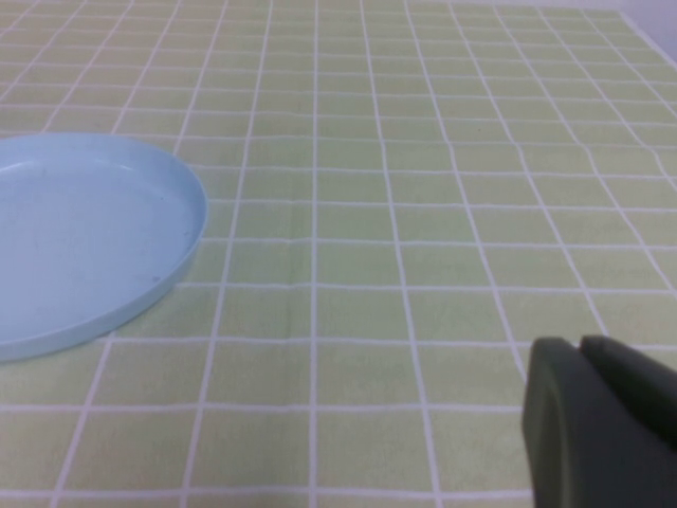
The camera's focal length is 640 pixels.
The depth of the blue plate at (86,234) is 37.7 centimeters.
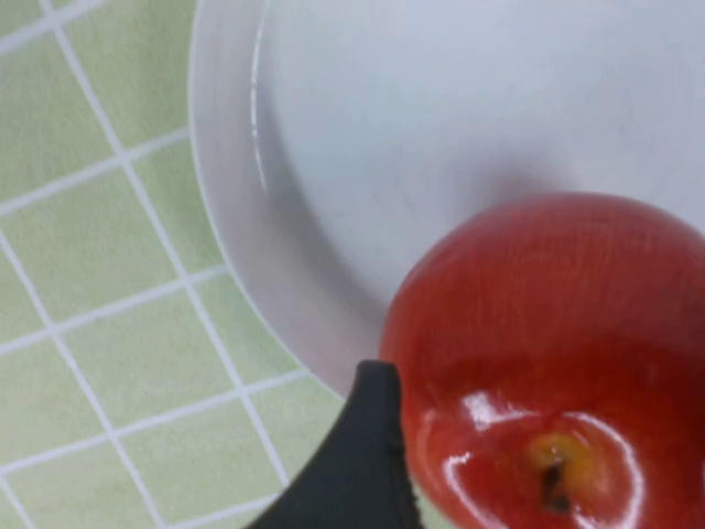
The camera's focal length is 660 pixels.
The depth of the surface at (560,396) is 11.1 centimeters.
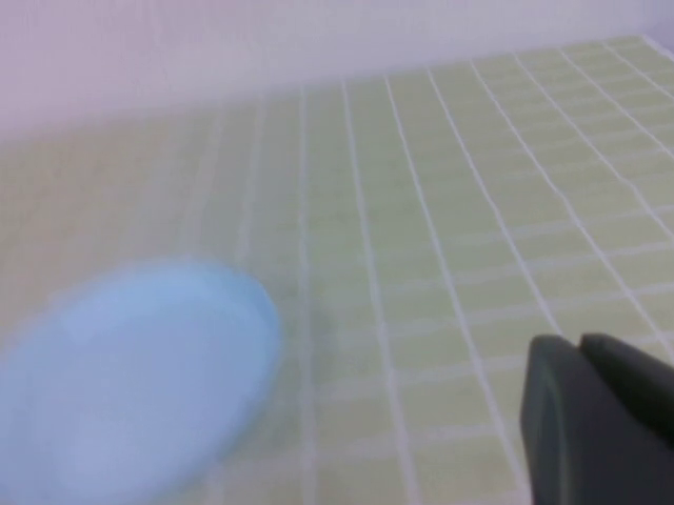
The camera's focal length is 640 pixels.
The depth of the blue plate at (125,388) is 39.3 centimeters.
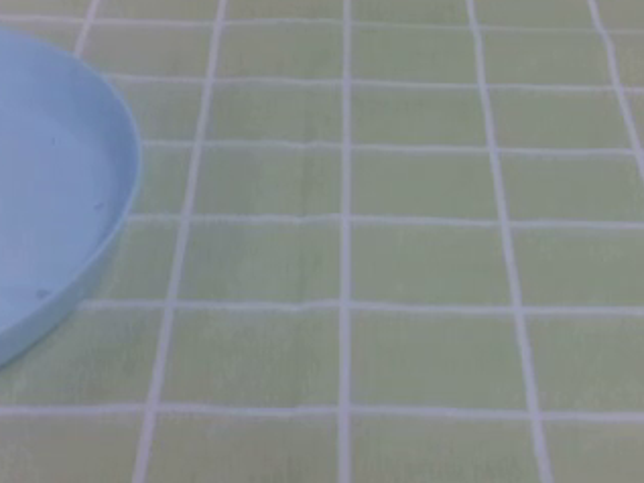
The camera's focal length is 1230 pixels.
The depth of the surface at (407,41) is 48.2 centimeters.
